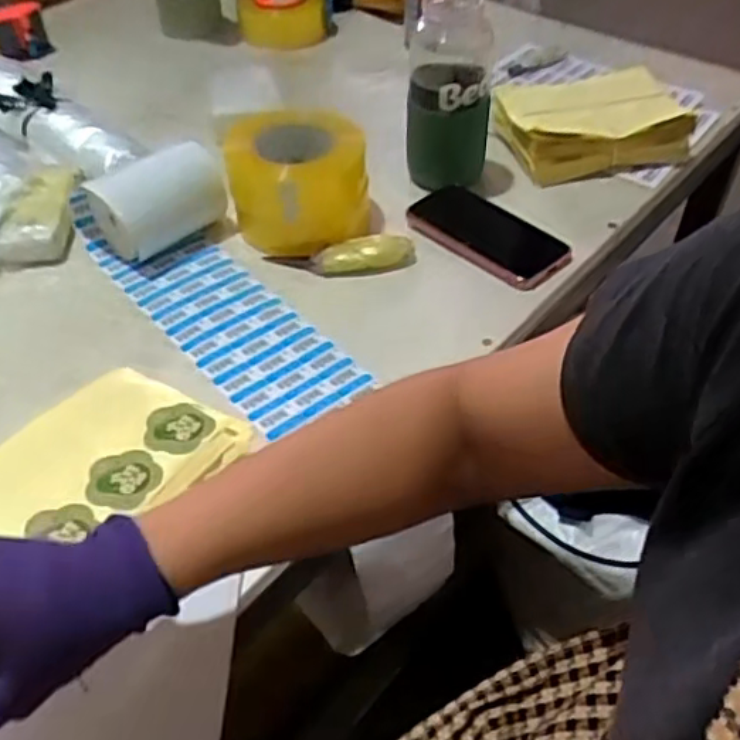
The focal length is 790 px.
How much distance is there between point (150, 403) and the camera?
0.638 metres

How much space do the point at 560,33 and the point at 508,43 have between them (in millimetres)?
76

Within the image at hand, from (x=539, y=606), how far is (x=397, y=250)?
0.421 metres

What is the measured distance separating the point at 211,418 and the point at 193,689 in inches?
8.04

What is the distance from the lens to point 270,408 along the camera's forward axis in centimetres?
64.4

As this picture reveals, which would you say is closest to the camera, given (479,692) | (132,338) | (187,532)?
(187,532)

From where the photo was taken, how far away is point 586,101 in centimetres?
89.2

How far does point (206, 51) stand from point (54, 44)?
0.748 feet

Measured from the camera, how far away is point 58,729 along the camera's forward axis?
478 mm

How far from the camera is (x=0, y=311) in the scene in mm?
707

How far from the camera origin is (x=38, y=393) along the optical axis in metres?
0.665

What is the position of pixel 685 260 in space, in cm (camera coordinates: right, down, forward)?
(12.9, -4.5, 32.6)

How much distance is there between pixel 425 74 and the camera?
0.782m

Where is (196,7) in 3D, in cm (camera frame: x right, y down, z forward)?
(-24.1, -50.2, 109.5)

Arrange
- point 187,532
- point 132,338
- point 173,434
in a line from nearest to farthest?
point 187,532 < point 173,434 < point 132,338

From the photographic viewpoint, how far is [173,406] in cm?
62.3

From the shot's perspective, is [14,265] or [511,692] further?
[14,265]

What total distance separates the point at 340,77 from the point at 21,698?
840mm

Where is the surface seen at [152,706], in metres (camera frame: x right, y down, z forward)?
(-0.140, 0.216, 0.500)

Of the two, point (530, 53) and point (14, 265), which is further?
point (530, 53)

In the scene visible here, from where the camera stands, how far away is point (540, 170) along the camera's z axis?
2.775 feet

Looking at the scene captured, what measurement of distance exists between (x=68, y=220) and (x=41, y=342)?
15.5 cm

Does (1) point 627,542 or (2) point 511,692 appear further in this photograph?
(1) point 627,542
